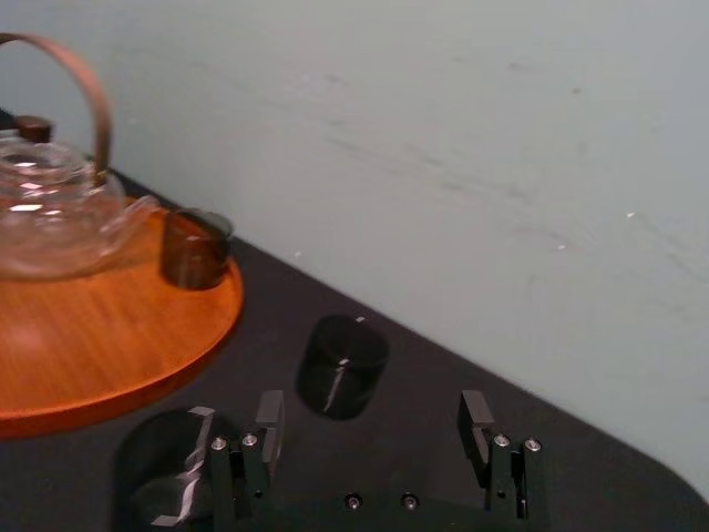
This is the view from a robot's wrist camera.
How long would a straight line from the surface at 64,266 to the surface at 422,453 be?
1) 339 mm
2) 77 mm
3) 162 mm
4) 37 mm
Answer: 1) 339 mm
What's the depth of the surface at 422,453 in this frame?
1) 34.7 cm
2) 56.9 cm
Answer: 1) 34.7 cm
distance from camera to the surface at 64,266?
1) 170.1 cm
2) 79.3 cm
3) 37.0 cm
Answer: 3) 37.0 cm
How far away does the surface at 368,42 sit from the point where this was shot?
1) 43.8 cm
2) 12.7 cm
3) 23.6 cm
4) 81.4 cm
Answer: 1) 43.8 cm
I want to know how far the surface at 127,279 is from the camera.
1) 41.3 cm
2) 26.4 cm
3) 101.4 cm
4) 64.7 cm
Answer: 1) 41.3 cm
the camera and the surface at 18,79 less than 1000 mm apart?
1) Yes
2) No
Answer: 1) Yes
